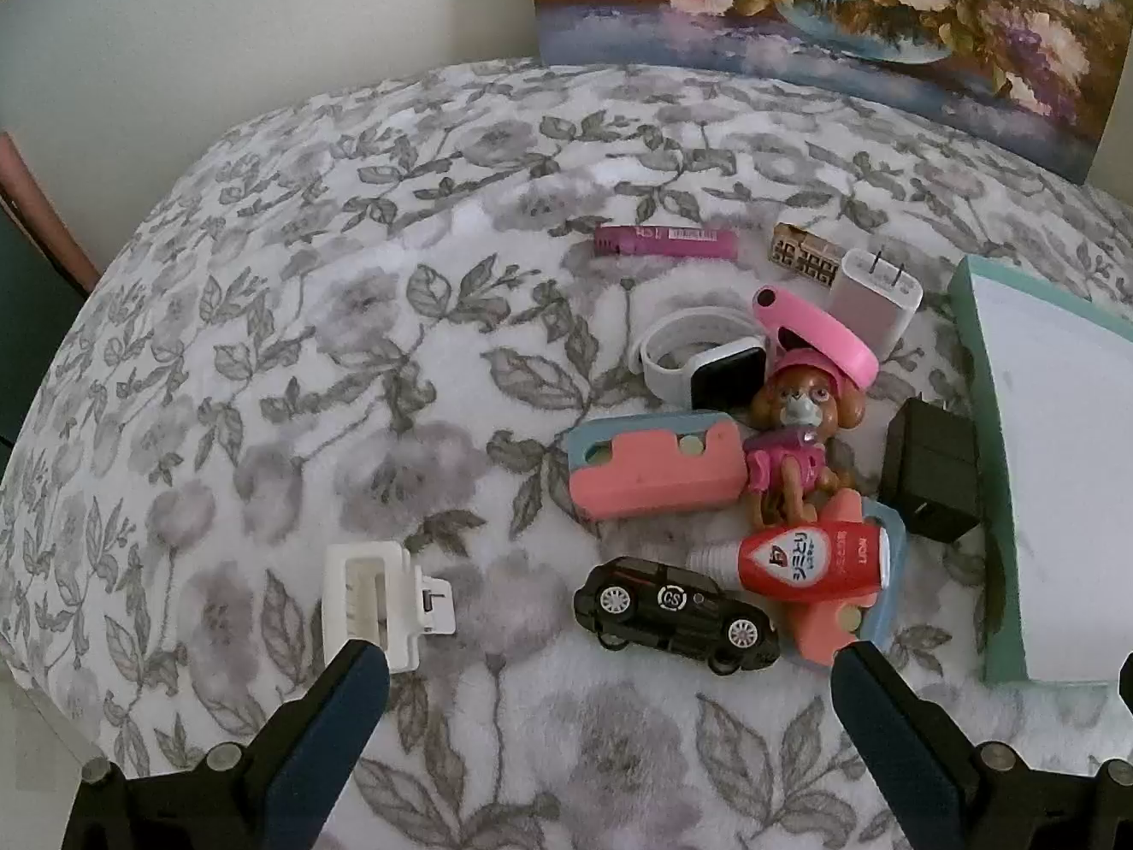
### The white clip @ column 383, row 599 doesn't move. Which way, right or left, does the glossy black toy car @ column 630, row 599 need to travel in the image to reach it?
Left

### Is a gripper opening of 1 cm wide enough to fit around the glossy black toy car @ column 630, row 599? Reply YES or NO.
NO

